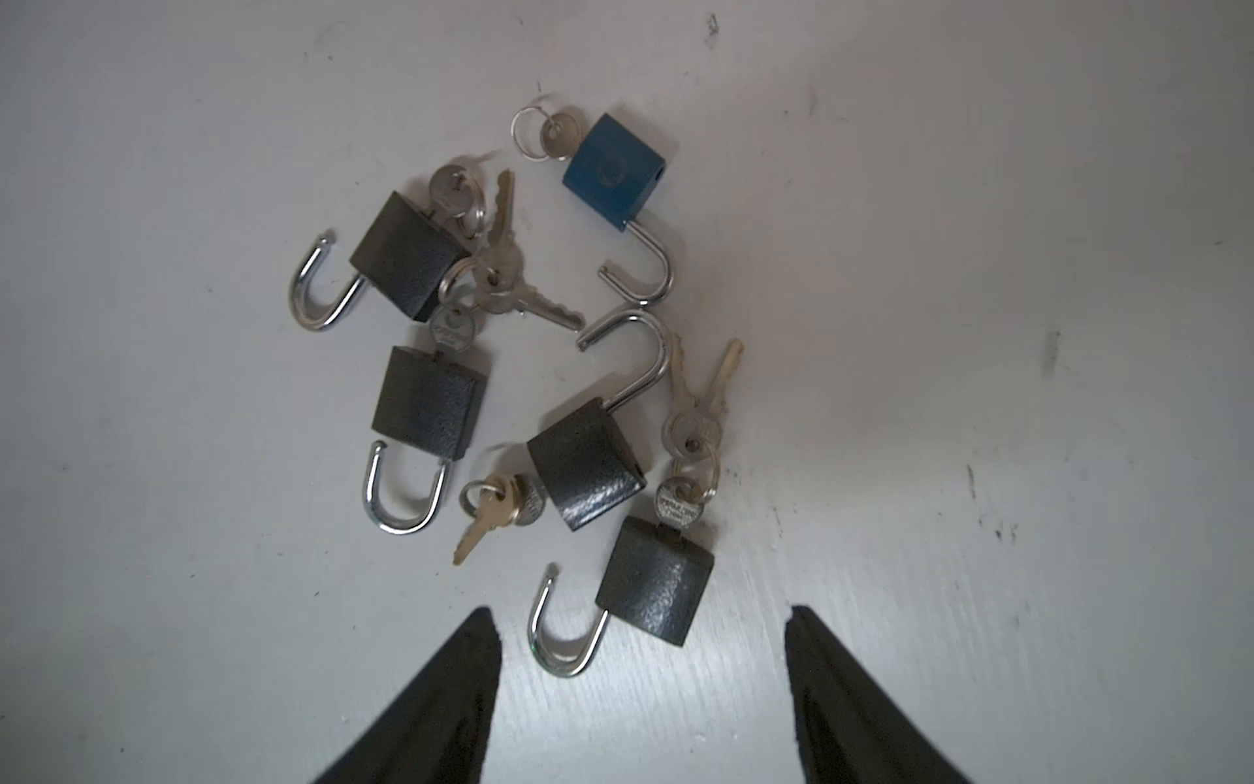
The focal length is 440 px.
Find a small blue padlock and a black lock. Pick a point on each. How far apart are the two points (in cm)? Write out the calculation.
Small blue padlock: at (616, 167), depth ≈ 13.8 cm
Black lock: at (659, 567), depth ≈ 13.9 cm
Difference across the image ≈ 11.9 cm
Depth difference = 13.9 - 13.8 = 0.1 cm
Straight-line distance = √(difference across the image² + depth difference²) = √(11.9² + 0.1²) = 11.9 cm
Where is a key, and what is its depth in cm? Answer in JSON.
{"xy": [498, 504], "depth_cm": 14.8}
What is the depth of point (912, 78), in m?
0.14
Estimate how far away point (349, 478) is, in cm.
16.3
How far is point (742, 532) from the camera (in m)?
0.15
